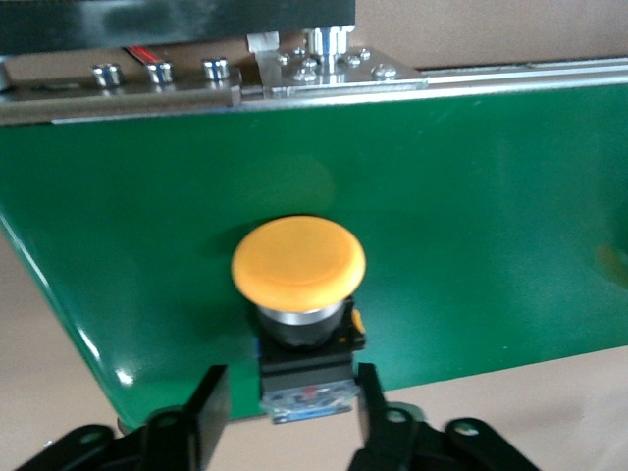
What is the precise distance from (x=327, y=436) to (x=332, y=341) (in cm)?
26.3

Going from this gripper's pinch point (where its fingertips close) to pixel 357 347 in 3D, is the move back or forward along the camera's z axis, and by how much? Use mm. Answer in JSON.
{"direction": "back", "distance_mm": 26}

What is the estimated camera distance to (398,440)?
0.10m

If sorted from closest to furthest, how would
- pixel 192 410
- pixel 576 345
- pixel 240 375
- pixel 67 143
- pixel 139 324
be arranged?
pixel 67 143
pixel 192 410
pixel 139 324
pixel 240 375
pixel 576 345

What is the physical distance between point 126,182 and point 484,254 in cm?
13.3

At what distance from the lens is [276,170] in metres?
0.12

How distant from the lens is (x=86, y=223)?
116mm

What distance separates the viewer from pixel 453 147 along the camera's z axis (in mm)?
123

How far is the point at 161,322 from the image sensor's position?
14.4cm

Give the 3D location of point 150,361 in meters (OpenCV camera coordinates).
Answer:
(-0.069, 0.050, 0.156)

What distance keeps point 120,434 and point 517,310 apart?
27.8cm

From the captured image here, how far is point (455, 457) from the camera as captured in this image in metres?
0.10

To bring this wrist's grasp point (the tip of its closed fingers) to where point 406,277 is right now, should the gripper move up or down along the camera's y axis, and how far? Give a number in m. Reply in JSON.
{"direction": "up", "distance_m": 0.047}

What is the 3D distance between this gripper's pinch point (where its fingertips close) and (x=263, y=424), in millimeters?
187

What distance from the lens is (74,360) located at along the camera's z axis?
0.787 ft

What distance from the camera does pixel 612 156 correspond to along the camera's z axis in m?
0.14

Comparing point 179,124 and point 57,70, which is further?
point 57,70

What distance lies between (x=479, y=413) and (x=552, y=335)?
0.782ft

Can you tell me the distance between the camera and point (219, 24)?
0.357ft

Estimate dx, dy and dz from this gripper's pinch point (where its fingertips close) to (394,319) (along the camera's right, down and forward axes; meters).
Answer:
(0.044, -0.028, 0.001)

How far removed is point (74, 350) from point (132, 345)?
0.12 m

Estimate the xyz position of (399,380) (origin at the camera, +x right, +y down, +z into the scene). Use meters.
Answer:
(0.042, 0.071, 0.191)

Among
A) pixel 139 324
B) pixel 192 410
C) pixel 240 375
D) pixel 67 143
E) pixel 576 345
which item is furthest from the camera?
pixel 576 345

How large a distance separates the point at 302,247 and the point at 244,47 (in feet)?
0.30

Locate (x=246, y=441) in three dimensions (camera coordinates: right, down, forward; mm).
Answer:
(-62, 177, 333)

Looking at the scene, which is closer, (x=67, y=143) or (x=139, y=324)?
(x=67, y=143)

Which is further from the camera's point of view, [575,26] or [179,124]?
[575,26]
